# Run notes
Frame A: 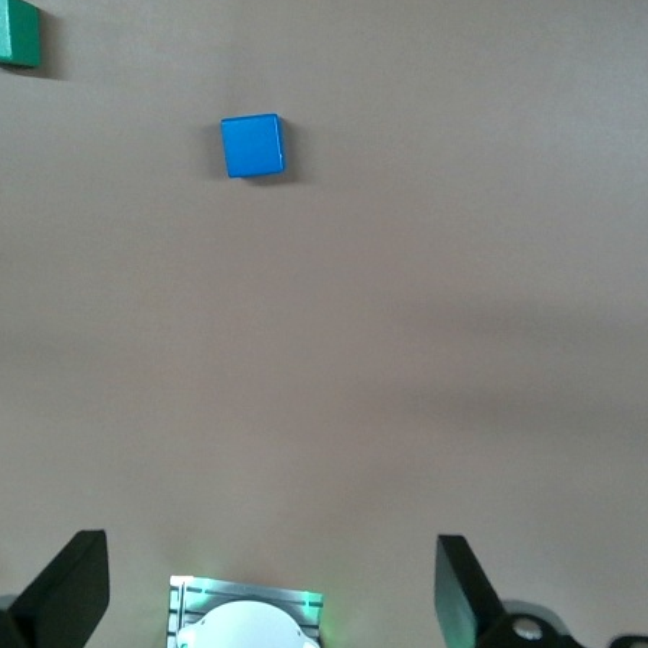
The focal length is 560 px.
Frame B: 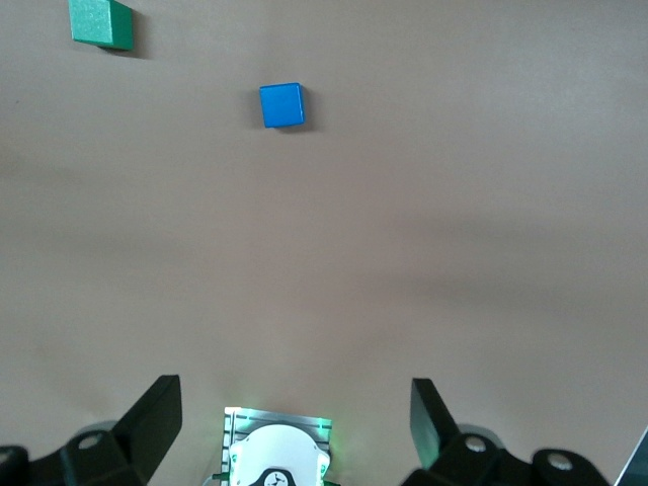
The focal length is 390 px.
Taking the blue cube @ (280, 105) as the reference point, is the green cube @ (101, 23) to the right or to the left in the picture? left
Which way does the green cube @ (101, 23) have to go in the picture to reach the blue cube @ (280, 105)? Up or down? down
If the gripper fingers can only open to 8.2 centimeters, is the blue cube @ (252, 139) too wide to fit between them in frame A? no
